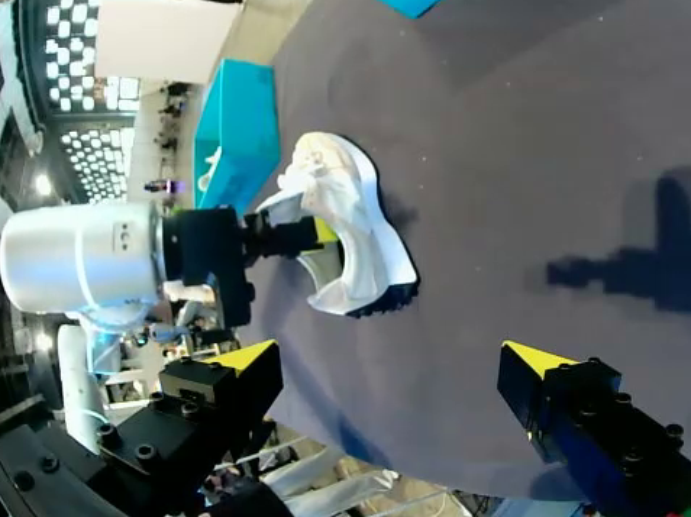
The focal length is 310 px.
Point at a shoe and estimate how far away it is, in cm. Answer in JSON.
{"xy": [359, 220], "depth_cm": 36.2}
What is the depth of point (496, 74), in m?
0.27
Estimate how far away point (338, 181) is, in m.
0.38
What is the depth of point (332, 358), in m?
0.51
